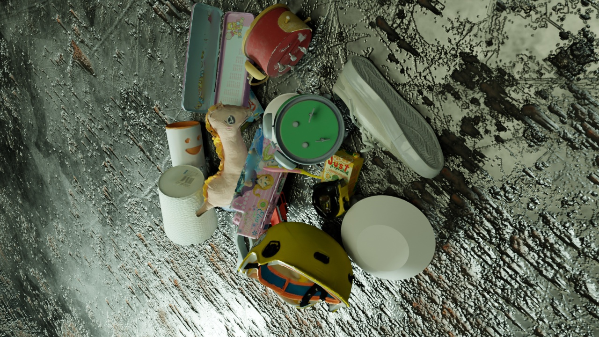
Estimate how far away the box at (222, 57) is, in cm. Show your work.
Edge pixels: (215, 6), (204, 112)
True size across the view ~ 21.7 cm
Size in pixels = sqrt((215 - 204)**2 + (112 - 6)**2) = 107 px
Focal length ~ 430 px
Depth = focal length * true size / size in pixels = 430 * 21.7 / 107 = 87.2 cm
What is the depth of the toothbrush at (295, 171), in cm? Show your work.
Edge pixels: (263, 168), (320, 176)
True size across the view ~ 11.5 cm
Size in pixels = sqrt((320 - 263)**2 + (176 - 168)**2) = 58 px
Depth = focal length * true size / size in pixels = 430 * 11.5 / 58 = 85.3 cm
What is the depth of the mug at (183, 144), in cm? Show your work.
Edge pixels: (185, 121), (185, 164)
True size across the view ~ 10.7 cm
Size in pixels = 164 - 121 = 43 px
Depth = focal length * true size / size in pixels = 430 * 10.7 / 43 = 107.0 cm
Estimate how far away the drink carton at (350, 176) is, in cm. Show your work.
Edge pixels: (356, 152), (336, 216)
True size across the view ~ 12.9 cm
Size in pixels = sqrt((356 - 336)**2 + (216 - 152)**2) = 67 px
Depth = focal length * true size / size in pixels = 430 * 12.9 / 67 = 82.8 cm
